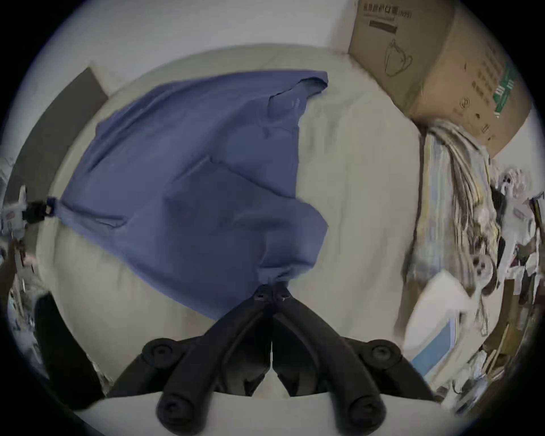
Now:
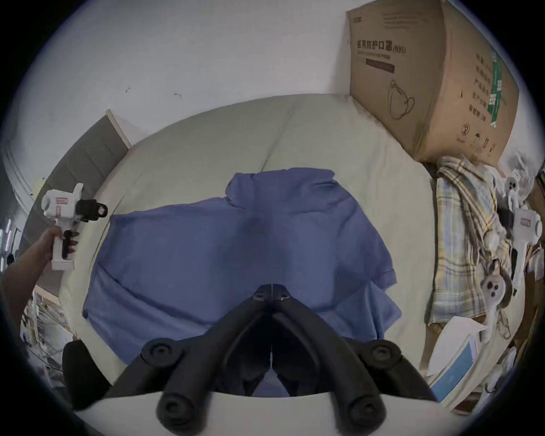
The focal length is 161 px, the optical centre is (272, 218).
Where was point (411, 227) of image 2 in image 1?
[392, 165]
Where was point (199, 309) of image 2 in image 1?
[132, 227]
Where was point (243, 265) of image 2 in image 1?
[182, 175]
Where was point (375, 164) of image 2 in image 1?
[357, 102]
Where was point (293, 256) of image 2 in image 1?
[238, 164]
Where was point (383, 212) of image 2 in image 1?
[359, 142]
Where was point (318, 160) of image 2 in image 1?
hidden
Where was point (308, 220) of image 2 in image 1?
[265, 132]
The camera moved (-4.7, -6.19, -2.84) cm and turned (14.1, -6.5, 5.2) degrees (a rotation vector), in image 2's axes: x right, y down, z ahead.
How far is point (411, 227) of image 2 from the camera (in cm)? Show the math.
In image 1: (392, 165)
Lens distortion: too large to triangulate
Estimated depth: about 20.1 cm
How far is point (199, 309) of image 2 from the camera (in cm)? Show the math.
In image 1: (132, 227)
Lens distortion: too large to triangulate
Estimated depth: about 18.2 cm
